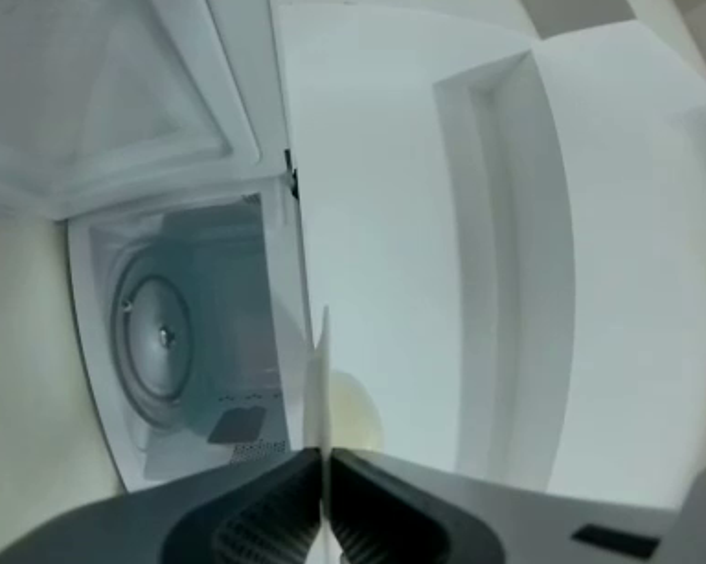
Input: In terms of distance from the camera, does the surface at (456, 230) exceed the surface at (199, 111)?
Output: Yes.
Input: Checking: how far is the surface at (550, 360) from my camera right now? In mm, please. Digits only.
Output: 488
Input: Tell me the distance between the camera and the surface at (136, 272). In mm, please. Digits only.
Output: 279
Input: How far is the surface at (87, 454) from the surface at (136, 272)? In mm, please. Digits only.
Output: 222
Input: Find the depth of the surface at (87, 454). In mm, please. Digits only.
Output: 190
